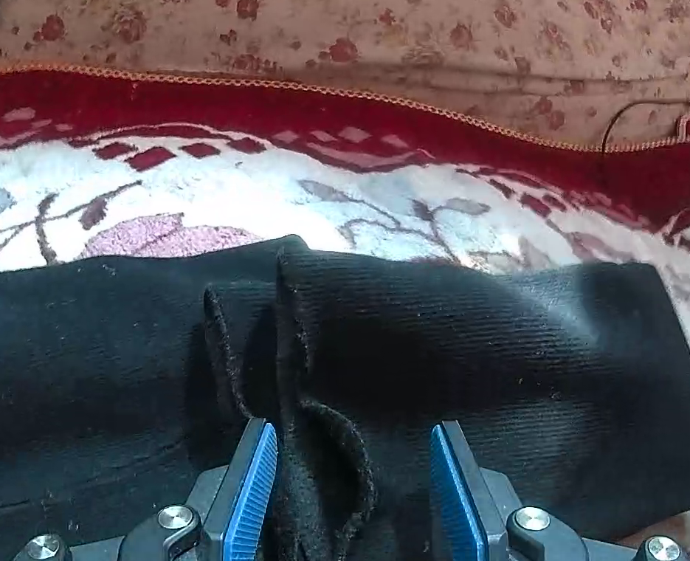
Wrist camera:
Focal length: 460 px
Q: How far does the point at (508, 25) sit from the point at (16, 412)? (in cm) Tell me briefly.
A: 47.8 cm
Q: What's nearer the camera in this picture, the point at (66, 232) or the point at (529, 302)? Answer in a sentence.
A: The closer one is the point at (529, 302).
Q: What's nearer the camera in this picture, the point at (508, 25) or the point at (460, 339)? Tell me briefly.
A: The point at (460, 339), I think.
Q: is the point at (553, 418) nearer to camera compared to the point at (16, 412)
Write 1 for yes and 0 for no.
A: 0
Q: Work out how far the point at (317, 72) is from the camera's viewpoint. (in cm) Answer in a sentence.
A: The point at (317, 72) sits about 36.3 cm away.
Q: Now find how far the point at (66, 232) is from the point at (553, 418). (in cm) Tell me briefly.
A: 22.1 cm or so.
